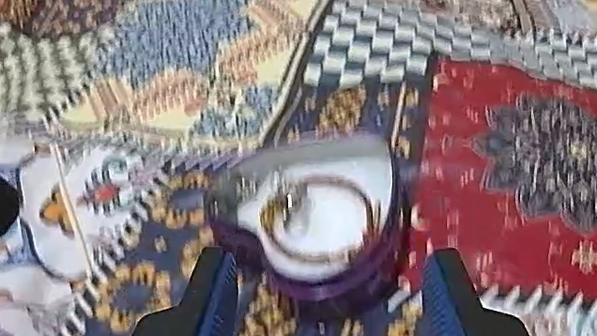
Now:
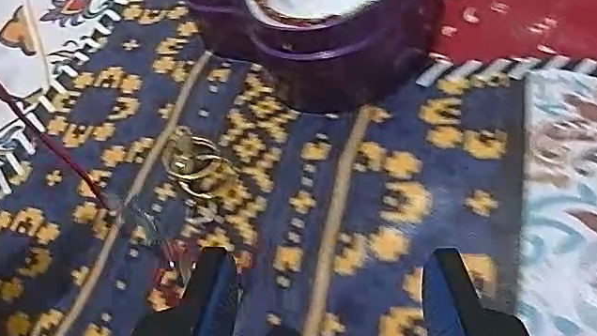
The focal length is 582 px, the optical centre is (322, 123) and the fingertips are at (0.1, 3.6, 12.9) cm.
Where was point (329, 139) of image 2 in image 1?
out of view
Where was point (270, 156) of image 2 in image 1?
out of view
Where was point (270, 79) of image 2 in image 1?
[275, 291]
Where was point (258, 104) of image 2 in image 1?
[267, 314]
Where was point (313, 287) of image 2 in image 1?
out of view
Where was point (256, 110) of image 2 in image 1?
[265, 319]
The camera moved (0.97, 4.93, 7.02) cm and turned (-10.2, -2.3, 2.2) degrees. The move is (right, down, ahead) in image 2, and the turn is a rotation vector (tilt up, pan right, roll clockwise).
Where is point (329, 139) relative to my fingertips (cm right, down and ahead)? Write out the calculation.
Match in image 1: out of view, so can't triangulate
Estimated depth ≈ 18.3 cm
Right of the camera = (x - centre x) × depth / focal length = (329 - 322) × 18.3 / 582 = 0.2 cm
Down from the camera = (y - centre y) × depth / focal length = (139 - 123) × 18.3 / 582 = 0.5 cm
Offset = (right, down, depth) - fingertips = (0.2, 0.5, 18.3) - (0.1, 3.6, 12.9) = (0.1, -3.1, 5.4) cm
Between the fingers? no
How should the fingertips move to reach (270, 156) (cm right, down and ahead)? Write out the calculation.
Match in image 1: out of view, so can't triangulate
Estimated depth ≈ 18.5 cm
Right of the camera = (x - centre x) × depth / focal length = (270 - 322) × 18.5 / 582 = -1.7 cm
Down from the camera = (y - centre y) × depth / focal length = (156 - 123) × 18.5 / 582 = 1.0 cm
Offset = (right, down, depth) - fingertips = (-1.7, 1.0, 18.5) - (0.1, 3.6, 12.9) = (-1.8, -2.6, 5.6) cm
Between the fingers? no
